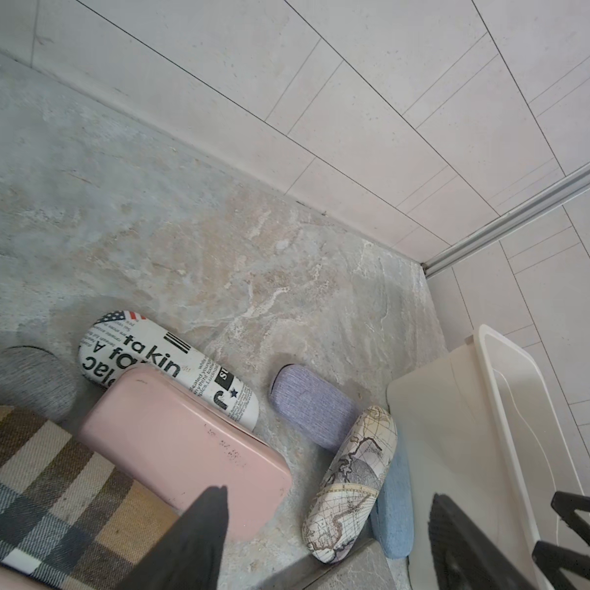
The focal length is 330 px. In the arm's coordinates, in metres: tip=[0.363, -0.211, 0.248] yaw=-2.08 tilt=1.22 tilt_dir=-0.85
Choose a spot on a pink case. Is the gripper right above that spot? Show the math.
Pink case: pixel (150, 427)
Going straight down, the gripper lands at: (128, 532)
Gap right in the picture ≈ -0.008 m (measured parallel to the ground, though from here the point appears right of the landing spot)
Gap up in the picture ≈ 0.059 m
Picture right, in the arm's axes = (cos(yaw), sin(yaw)) = (cos(-2.08), sin(-2.08)) = (-0.487, -0.873)
Picture up, in the arm's axes = (-sin(yaw), cos(yaw)) = (0.873, -0.487)
Move = gap right · picture right + gap up · picture up = -0.008 · (-0.487, -0.873) + 0.059 · (0.873, -0.487) = (0.055, -0.022) m
Goal = tip + move = (0.363, -0.211) + (0.055, -0.022) = (0.418, -0.233) m
Distance to move = √(0.055² + (-0.022)²) = 0.059 m
Lined up (within 0.02 m)? 0.059 ≥ 0.02, so no
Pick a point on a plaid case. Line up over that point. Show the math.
Plaid case: pixel (9, 488)
Going straight down, the gripper lands at: (128, 532)
Gap right in the picture ≈ -0.068 m
Gap up in the picture ≈ 0.015 m
Picture right, in the arm's axes = (cos(yaw), sin(yaw)) = (cos(-2.08), sin(-2.08)) = (-0.487, -0.873)
Picture up, in the arm's axes = (-sin(yaw), cos(yaw)) = (0.873, -0.487)
Move = gap right · picture right + gap up · picture up = -0.068 · (-0.487, -0.873) + 0.015 · (0.873, -0.487) = (0.046, 0.052) m
Goal = tip + move = (0.363, -0.211) + (0.046, 0.052) = (0.409, -0.159) m
Distance to move = √(0.046² + 0.052²) = 0.069 m
Already lined up (within 0.02 m)? 0.069 ≥ 0.02, so no
